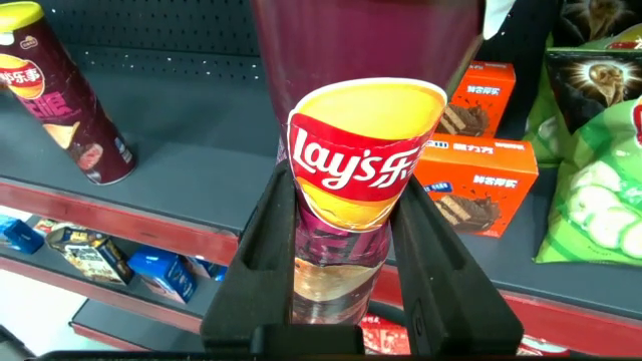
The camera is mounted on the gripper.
Taking 50 cm as the threshold, is pixel column 585, row 260 beyond it from the camera? Yes or no? Answer: no
please estimate depth for pixel column 114, row 267
(Unit: centimetres) Leave out the unit. Answer: 73.3
Checking: how far is pixel column 629, row 16 from my camera right now in centimetres? Leave out the unit. Answer: 37.0
Report the depth value at pixel column 158, row 195. (Unit: centimetres) Leave out the unit. Answer: 43.3
Which one is deeper in the image, pixel column 37, row 275 or pixel column 123, row 322? Answer: pixel column 123, row 322
In three-dimensional space, how far apart are pixel column 585, row 260 and pixel column 114, row 267 in centimetres? Leave out the unit. Answer: 84.2
Would pixel column 15, row 157 be more than 20 cm from the camera in this shot? Yes or no? Answer: yes
